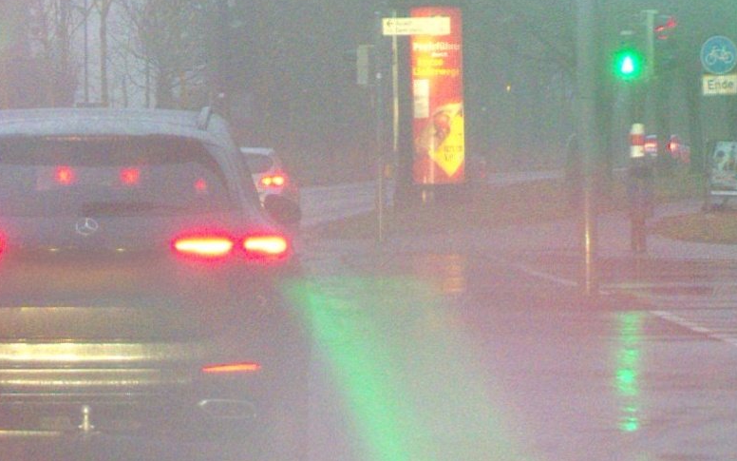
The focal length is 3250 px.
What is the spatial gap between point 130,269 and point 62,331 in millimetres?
356

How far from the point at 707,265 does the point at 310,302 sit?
2222mm

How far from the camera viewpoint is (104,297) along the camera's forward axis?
1268cm

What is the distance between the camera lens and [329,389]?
41.9ft

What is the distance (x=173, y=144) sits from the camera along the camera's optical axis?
41.7 ft

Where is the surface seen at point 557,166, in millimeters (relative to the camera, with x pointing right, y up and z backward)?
(733, 248, -12704)

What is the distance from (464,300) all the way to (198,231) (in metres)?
1.08

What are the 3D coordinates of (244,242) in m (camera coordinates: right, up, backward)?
(-0.48, -0.05, -12.69)

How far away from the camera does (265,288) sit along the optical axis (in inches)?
500

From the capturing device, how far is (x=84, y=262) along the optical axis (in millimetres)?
12691

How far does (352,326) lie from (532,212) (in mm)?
829

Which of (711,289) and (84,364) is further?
(84,364)

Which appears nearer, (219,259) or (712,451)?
(712,451)

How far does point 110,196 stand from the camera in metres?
12.7

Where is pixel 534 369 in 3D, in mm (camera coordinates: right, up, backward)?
(643, -536, -12706)

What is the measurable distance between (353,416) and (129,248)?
109 cm

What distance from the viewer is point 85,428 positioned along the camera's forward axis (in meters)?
12.7

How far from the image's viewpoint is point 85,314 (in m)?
12.6

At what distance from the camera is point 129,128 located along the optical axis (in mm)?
12676

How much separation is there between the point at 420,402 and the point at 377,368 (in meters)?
0.22
